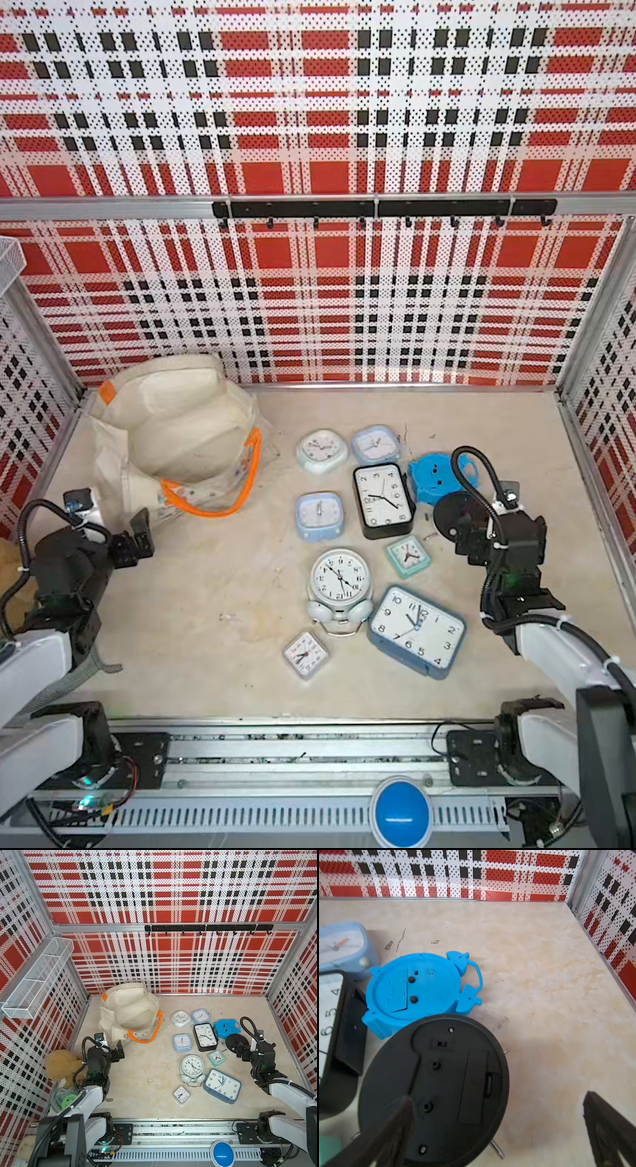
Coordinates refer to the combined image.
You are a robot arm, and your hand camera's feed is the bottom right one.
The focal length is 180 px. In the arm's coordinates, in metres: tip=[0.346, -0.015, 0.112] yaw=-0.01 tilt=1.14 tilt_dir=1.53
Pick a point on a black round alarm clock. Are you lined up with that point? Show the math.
Black round alarm clock: at (437, 1077)
Going straight down, the gripper lands at: (491, 1121)
Offset right in the picture ≈ -0.045 m
Offset up in the picture ≈ 0.030 m
Picture right, in the arm's axes = (cos(yaw), sin(yaw)) = (cos(-0.01), sin(-0.01)) = (1.000, -0.010)
Picture up, in the arm's axes = (-sin(yaw), cos(yaw)) = (0.010, 1.000)
Move = offset right × picture right + offset up × picture up = -0.045 × (1.000, -0.010) + 0.030 × (0.010, 1.000) = (-0.045, 0.030) m
Target = tip + move = (0.346, -0.015) + (-0.045, 0.030) = (0.301, 0.015) m
Distance to move = √((-0.045)² + 0.030²) = 0.054 m
Lined up (within 0.02 m)? 0.054 ≥ 0.02, so no
